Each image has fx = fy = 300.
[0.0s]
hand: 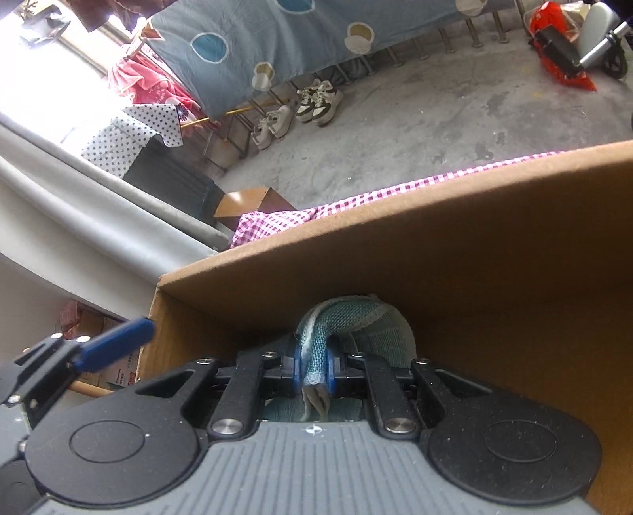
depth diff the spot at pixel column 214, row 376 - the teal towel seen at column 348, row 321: -4.5 cm
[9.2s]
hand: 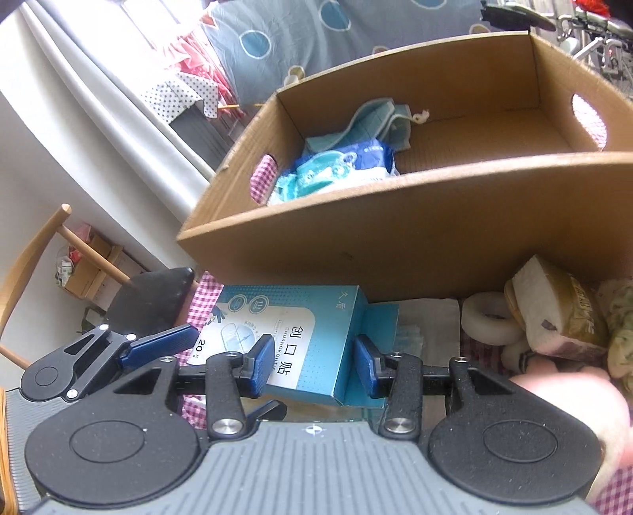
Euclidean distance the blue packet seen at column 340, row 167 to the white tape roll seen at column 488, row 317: 20.6 cm
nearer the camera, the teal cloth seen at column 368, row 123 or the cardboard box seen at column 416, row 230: The cardboard box
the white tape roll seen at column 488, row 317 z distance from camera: 15.6 cm
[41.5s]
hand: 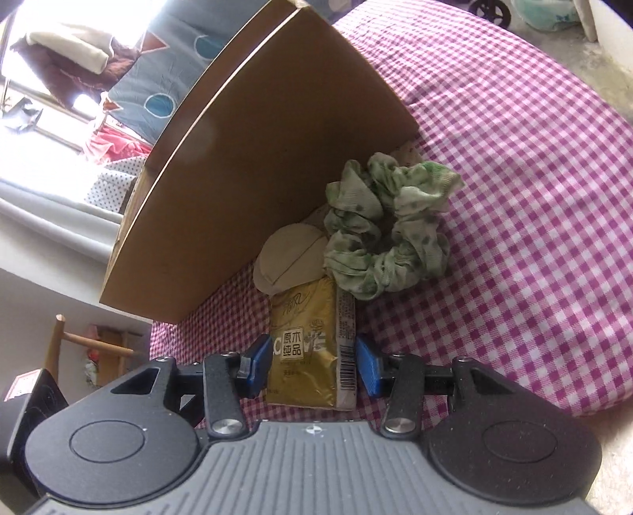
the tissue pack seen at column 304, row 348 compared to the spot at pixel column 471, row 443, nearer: The spot at pixel column 471, row 443
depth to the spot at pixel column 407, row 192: 12.1 cm
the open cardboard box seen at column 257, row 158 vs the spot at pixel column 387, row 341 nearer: The spot at pixel column 387, row 341
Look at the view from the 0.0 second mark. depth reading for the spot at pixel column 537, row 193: 7.5 cm
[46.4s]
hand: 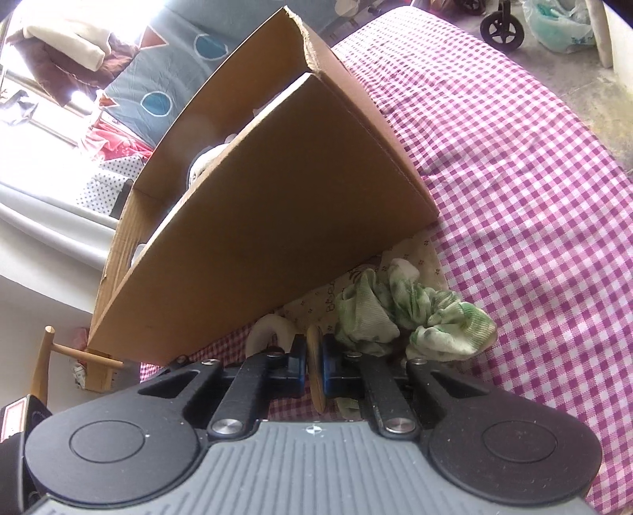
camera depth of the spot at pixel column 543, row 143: 12.4 cm
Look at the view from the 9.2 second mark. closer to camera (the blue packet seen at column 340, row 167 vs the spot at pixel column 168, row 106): The blue packet seen at column 340, row 167
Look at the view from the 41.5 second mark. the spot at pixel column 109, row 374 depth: 106.0 cm
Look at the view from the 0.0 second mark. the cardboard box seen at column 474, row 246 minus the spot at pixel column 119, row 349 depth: -4.2 cm
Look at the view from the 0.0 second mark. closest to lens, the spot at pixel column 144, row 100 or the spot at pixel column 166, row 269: The spot at pixel column 166, row 269
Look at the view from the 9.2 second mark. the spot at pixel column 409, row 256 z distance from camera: 16.8 cm
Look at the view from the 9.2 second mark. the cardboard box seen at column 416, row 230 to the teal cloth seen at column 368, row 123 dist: 23.4 cm
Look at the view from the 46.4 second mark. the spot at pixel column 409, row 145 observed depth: 19.7 cm
